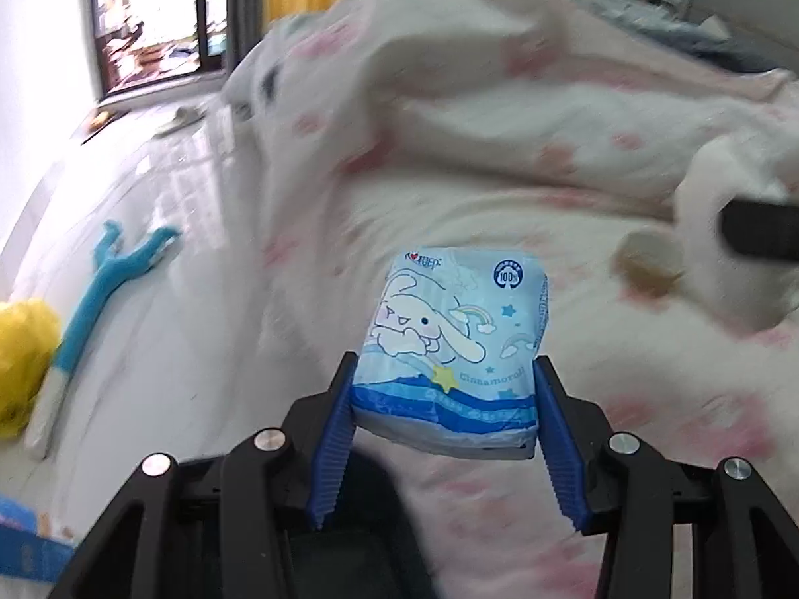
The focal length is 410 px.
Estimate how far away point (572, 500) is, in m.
0.071
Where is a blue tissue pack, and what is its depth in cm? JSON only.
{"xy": [456, 352], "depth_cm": 11.7}
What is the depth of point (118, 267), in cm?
70.6
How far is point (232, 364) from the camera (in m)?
0.641
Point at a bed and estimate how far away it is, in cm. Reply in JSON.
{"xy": [581, 246], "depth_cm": 26.0}
